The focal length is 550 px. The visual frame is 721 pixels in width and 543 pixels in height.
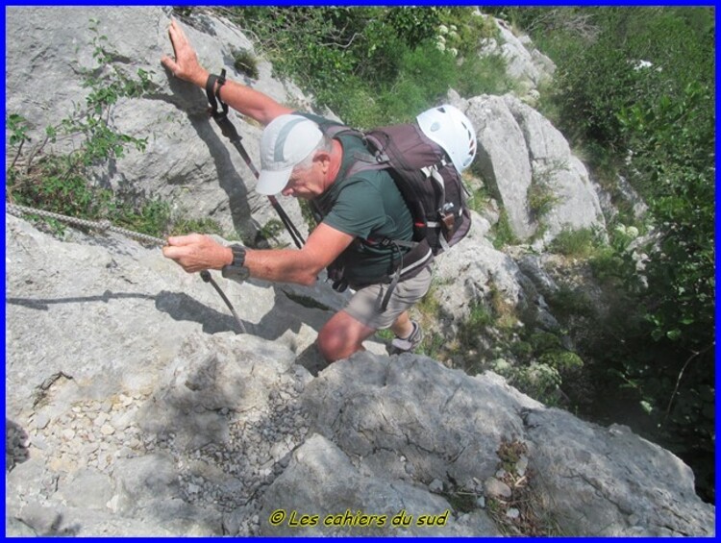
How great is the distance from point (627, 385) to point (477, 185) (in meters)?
4.90

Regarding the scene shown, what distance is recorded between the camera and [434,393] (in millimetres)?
3719

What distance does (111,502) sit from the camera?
10.6 ft

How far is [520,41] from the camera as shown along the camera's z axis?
15.7 m

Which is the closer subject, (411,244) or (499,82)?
(411,244)

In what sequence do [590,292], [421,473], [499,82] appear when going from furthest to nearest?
[499,82], [590,292], [421,473]

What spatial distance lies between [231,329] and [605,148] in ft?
37.1

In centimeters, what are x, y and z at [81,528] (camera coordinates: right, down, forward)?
(-148, 136, 288)

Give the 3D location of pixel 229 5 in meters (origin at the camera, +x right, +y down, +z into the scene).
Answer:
(-1.64, -3.33, 6.82)

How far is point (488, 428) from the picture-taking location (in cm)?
359

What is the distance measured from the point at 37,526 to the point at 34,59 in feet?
10.6

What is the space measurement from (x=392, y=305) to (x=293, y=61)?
3936mm

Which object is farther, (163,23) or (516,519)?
(163,23)

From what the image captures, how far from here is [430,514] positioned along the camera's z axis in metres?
3.08

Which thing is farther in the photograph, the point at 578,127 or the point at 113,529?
the point at 578,127

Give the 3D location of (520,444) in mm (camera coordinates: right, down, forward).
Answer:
(1050, 1135, 3576)

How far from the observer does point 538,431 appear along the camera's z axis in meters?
3.66

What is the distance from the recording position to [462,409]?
12.0 feet

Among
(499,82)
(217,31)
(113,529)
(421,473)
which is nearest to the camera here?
(113,529)

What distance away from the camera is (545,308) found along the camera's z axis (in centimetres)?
812

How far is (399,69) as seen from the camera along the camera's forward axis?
9484 mm

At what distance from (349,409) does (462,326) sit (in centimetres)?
351

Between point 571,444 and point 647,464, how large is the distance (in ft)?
2.32
